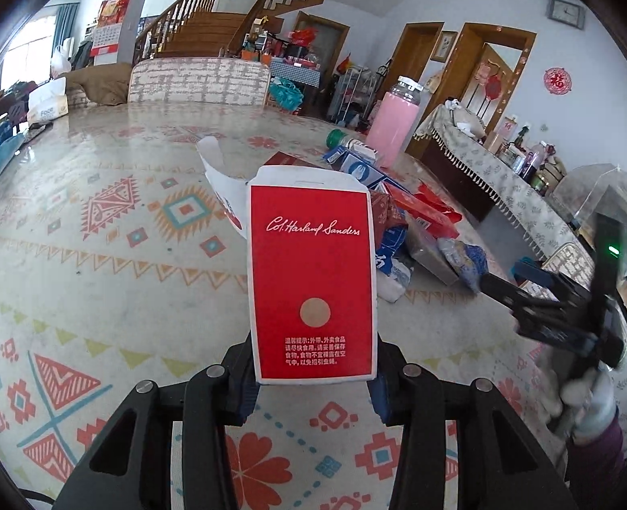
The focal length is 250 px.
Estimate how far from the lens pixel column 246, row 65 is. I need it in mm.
518 millimetres.

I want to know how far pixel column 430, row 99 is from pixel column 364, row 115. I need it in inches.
59.2 inches.

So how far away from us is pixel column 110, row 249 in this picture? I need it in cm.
15.6 centimetres.

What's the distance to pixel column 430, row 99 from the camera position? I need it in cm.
207.8 centimetres.

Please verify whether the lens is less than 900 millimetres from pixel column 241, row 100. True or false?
True.

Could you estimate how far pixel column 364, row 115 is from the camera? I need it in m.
3.411 metres.

